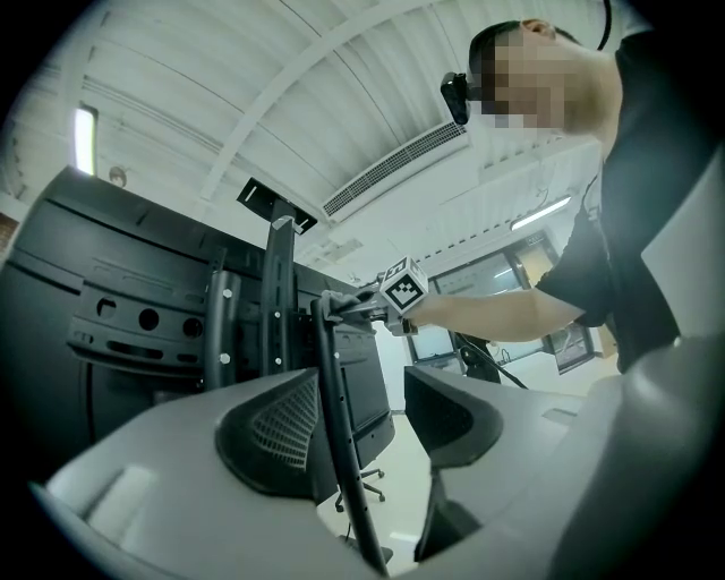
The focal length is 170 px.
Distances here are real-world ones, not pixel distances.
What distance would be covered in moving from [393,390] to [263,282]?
3.607 metres

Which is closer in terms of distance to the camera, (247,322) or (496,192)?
(247,322)

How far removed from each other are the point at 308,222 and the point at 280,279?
300 millimetres

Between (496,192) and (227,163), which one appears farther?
(496,192)

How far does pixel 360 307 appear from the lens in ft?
1.140

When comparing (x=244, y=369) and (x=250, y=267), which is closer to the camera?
(x=244, y=369)

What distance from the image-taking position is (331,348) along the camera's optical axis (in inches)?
13.95

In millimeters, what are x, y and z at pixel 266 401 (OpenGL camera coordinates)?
(-36, -43, -53)

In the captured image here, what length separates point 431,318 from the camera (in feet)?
1.073

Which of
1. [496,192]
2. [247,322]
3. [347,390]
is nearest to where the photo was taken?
[247,322]

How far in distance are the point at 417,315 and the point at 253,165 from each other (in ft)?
5.736

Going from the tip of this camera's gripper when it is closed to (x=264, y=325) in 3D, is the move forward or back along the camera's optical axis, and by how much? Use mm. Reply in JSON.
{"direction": "forward", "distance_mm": 182}

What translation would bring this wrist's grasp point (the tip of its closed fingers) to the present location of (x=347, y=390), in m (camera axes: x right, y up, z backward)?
(-0.055, -0.280, -0.396)

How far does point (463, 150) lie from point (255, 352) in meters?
1.784

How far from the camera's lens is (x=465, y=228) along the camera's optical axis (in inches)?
103.24

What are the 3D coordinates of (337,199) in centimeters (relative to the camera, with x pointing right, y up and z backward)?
(-22.4, 80.0, -144.9)

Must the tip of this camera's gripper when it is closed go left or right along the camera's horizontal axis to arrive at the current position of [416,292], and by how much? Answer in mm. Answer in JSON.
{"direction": "right", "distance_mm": 89}

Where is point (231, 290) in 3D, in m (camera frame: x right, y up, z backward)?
(-0.192, -0.004, -0.218)

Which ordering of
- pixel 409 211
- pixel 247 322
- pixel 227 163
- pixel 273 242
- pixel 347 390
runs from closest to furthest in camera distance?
pixel 247 322, pixel 273 242, pixel 347 390, pixel 227 163, pixel 409 211

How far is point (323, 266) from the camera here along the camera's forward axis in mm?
2824

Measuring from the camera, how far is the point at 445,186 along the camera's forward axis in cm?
138.8

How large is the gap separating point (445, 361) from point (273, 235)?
12.144 ft

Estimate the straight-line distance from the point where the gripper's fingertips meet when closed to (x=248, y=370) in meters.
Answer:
0.250

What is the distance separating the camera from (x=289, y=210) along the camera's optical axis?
462 millimetres

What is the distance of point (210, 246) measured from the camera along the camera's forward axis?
1.086 ft

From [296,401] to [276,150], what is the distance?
1.708 meters

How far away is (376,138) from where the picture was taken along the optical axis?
117.6cm
